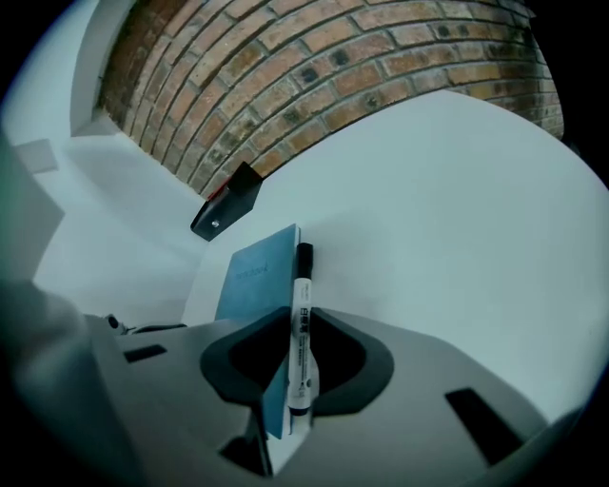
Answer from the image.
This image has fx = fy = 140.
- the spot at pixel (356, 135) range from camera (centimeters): 23.4
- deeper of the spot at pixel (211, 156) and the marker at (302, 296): spot at pixel (211, 156)
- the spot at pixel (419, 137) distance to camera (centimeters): 13.7
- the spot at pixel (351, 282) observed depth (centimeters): 10.8
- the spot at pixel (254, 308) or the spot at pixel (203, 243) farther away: spot at pixel (203, 243)
